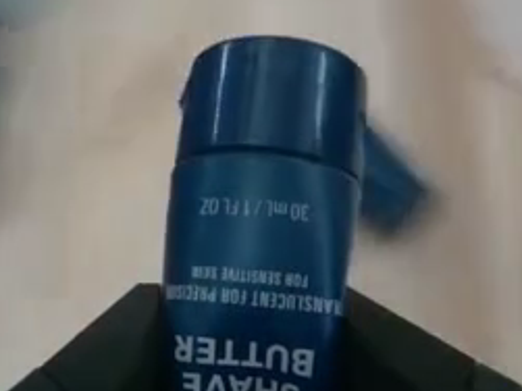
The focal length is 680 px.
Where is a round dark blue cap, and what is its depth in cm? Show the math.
Pixel: (273, 90)
Endpoints: (184, 93), (362, 110)
Span in pixels = sqrt((362 - 184)^2 + (110 - 93)^2) = 179 px
Real span ≈ 2.7 cm
Distance = focal length * real span / span in pixels = 680 * 2.7 / 179 = 10.3 cm
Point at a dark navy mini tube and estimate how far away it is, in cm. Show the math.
Pixel: (269, 163)
Endpoints: (166, 291), (344, 296)
Span in pixels = sqrt((344 - 166)^2 + (296 - 291)^2) = 178 px
Real span ≈ 2.4 cm
Distance = focal length * real span / span in pixels = 680 * 2.4 / 178 = 9.2 cm
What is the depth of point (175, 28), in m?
0.335
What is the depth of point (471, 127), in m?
0.289
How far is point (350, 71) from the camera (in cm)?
10.0
